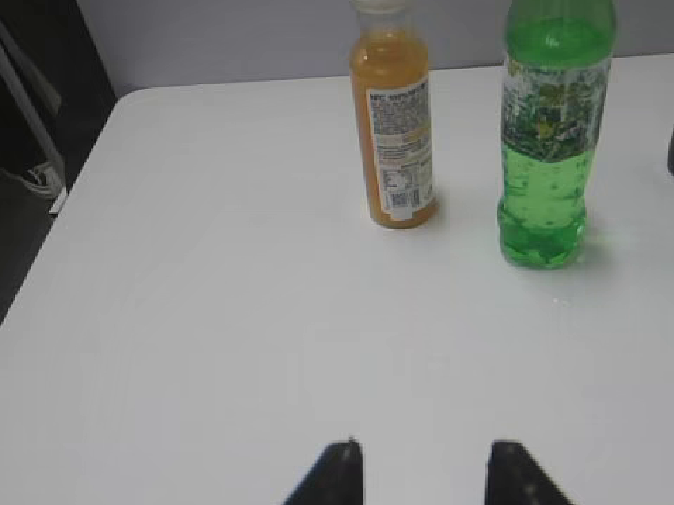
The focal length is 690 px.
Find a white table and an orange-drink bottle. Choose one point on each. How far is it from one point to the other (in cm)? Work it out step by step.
White table: at (210, 346), depth ~ 44.7 cm
Orange-drink bottle: at (394, 127), depth ~ 44.8 cm
Gap in the image plane ~ 18.6 cm
Depth gap = 44.8 - 44.7 = 0.1 cm
Straight-line distance = sqrt(gap in the image plane**2 + depth gap**2) = sqrt(18.6**2 + 0.1**2) = 18.6 cm
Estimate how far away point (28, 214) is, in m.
1.670
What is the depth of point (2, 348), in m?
0.451
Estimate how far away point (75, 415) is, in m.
0.415
